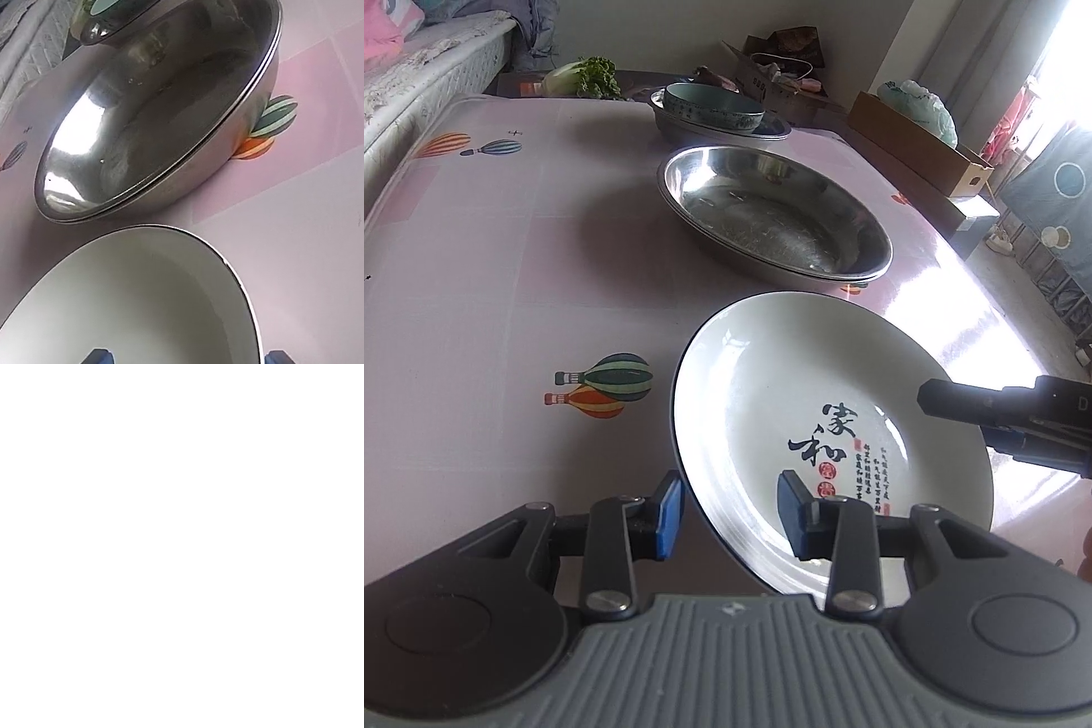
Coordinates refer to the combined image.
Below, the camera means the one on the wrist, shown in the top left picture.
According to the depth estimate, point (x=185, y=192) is 26cm from the camera.
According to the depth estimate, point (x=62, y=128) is 37cm from the camera.
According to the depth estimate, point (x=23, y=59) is 100cm from the camera.
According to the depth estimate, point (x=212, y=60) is 35cm from the camera.
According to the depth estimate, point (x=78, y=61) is 59cm from the camera.
